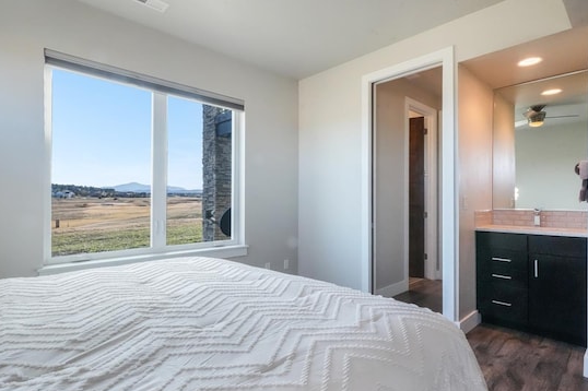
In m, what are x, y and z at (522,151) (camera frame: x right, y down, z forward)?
(2.20, -0.42, 3.06)

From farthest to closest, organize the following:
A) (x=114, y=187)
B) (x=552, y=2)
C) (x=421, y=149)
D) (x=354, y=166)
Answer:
(x=421, y=149) > (x=354, y=166) > (x=114, y=187) > (x=552, y=2)

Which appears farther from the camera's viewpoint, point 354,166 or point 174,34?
point 354,166

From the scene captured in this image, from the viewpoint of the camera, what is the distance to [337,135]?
11.4 ft

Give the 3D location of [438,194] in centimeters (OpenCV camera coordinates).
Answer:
(199, -1, 436)

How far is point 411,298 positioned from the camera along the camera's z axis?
358 cm

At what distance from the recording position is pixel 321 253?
358 centimetres

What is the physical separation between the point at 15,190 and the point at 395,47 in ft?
10.4

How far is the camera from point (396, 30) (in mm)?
2684

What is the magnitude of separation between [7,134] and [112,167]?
2.27 ft

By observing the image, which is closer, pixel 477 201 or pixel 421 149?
pixel 477 201

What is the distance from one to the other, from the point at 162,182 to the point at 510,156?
3.34 m

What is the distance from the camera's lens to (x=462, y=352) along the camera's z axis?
1014 mm

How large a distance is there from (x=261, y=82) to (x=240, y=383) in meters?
3.31

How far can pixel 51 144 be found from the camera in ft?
7.60

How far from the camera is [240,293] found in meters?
1.18

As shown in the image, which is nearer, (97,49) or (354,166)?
(97,49)

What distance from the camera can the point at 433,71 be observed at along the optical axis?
11.2 ft

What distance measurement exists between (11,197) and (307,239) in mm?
2656

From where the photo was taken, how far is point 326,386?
0.65 meters

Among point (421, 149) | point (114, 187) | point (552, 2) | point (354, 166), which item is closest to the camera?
point (552, 2)

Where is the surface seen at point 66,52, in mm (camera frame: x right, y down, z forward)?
(-1644, -1027, 2282)

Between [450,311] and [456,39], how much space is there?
218 cm
